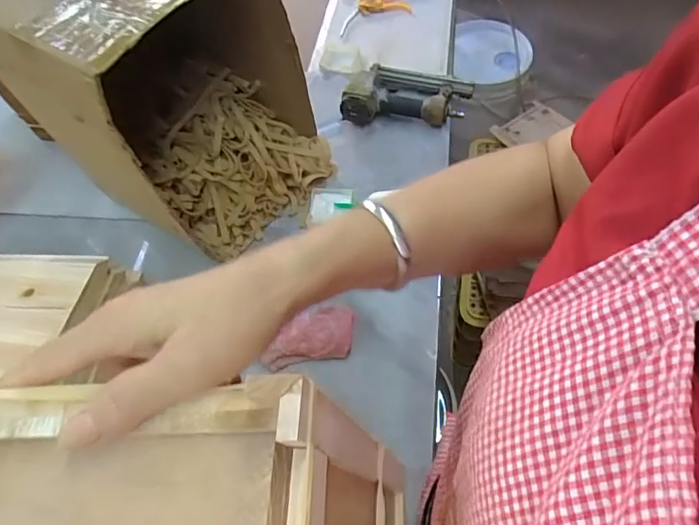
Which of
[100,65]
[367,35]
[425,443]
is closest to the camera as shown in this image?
[100,65]

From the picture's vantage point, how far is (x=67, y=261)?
2.329 ft

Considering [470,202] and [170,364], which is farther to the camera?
[470,202]

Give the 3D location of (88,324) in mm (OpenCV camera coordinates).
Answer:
(-123, 28, 247)

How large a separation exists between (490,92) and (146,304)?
1302 millimetres

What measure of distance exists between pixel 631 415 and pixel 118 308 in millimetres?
223

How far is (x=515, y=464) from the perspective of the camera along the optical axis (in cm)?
18.0

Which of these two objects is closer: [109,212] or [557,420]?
[557,420]

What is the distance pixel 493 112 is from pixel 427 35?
0.426 meters

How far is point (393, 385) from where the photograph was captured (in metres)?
0.678

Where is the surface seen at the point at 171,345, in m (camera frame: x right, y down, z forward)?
(-0.080, 0.037, 0.234)

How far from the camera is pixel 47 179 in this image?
0.916 metres

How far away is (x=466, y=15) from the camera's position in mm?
1850

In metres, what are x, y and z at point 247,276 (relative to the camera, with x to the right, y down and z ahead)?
(-0.052, 0.006, 0.257)

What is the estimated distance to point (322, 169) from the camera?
0.815m

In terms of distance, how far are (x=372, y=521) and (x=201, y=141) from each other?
595 millimetres

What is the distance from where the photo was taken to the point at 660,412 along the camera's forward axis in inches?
5.42

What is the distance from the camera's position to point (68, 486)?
0.804ft

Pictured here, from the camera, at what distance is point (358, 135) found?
2.907ft

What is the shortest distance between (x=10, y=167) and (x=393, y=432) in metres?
0.834

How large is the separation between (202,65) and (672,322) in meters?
0.788

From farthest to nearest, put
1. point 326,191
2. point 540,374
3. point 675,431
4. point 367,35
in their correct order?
point 367,35
point 326,191
point 540,374
point 675,431

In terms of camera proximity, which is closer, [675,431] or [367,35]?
[675,431]
